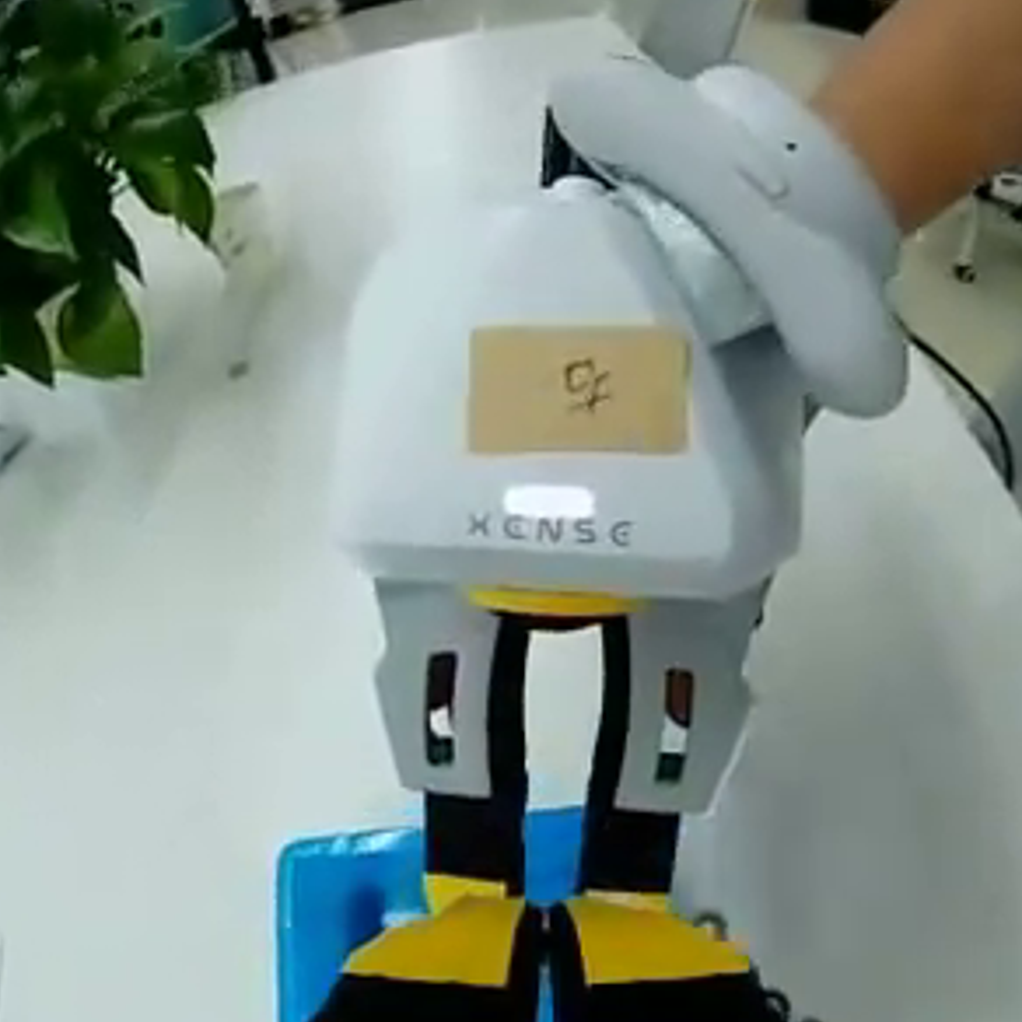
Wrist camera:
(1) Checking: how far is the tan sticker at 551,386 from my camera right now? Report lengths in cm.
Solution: Approximately 8.4 centimeters
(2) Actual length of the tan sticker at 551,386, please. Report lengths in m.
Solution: Approximately 0.025 meters
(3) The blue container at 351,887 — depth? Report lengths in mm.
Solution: Approximately 271 millimeters
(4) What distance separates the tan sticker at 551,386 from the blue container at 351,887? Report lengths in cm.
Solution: Approximately 25.2 centimeters
